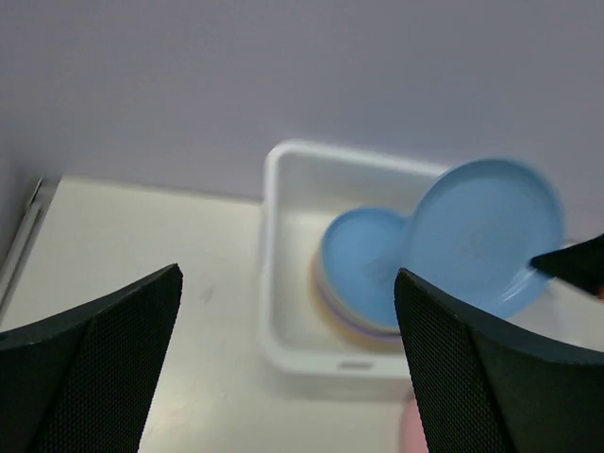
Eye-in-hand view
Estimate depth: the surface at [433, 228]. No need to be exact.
I'd estimate 17 inches.
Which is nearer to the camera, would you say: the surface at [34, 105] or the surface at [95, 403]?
It looks like the surface at [95, 403] is nearer.
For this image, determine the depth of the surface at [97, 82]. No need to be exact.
17 inches or so.
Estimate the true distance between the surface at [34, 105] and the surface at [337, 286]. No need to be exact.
That's roughly 18 inches.
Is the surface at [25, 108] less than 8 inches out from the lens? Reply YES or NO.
NO
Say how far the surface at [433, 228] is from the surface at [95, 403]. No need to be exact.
Somewhere around 16 inches.
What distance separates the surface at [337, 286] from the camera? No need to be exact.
The surface at [337, 286] sits about 20 inches away.
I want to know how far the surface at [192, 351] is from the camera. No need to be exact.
Maybe 20 inches.
